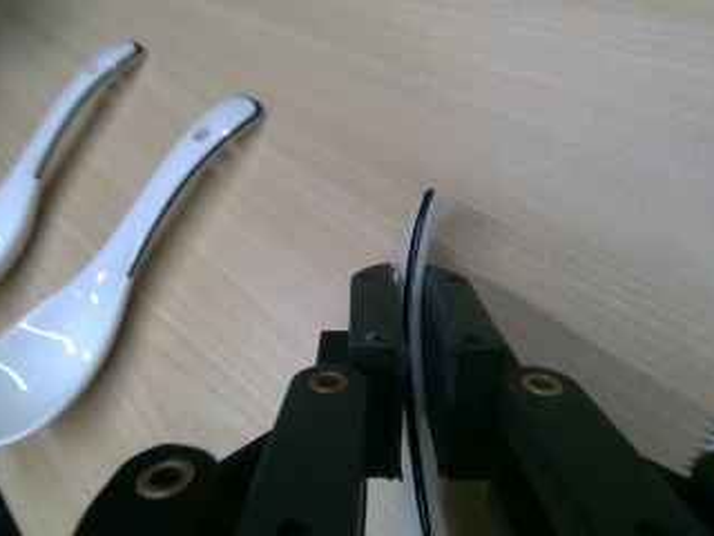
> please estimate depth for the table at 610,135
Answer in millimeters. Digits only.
111
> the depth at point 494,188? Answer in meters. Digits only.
0.119
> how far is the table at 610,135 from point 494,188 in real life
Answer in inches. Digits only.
1.1
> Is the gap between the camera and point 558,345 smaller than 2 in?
no
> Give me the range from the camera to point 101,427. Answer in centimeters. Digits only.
15.0
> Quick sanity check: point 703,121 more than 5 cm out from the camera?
yes
